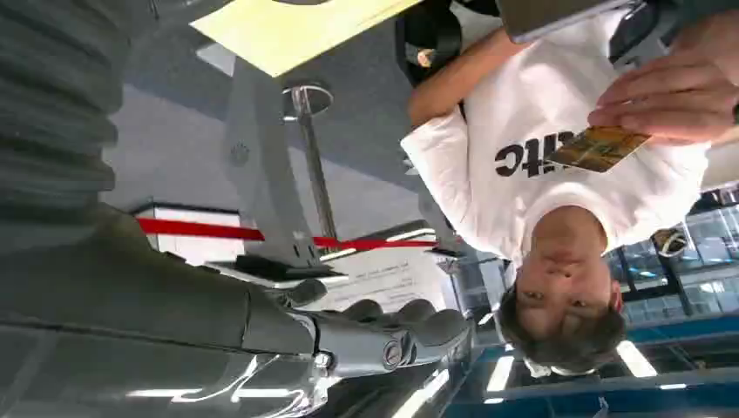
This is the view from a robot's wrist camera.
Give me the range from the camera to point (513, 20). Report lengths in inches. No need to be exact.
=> 8
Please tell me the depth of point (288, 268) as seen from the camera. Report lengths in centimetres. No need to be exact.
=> 130
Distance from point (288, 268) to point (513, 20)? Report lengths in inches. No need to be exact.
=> 47
